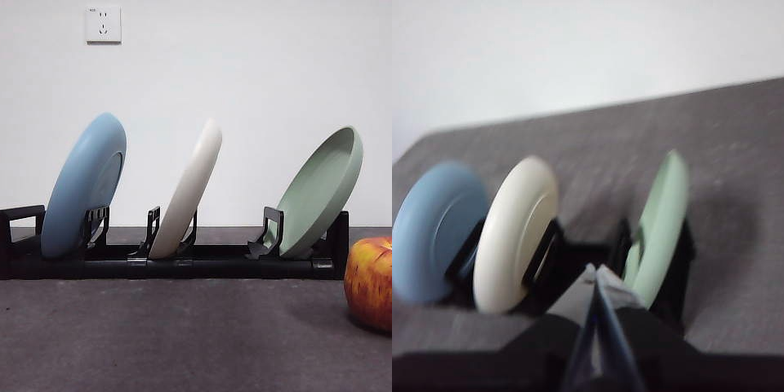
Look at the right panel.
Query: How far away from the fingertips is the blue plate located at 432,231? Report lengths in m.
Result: Around 0.370 meters to the blue plate located at 432,231.
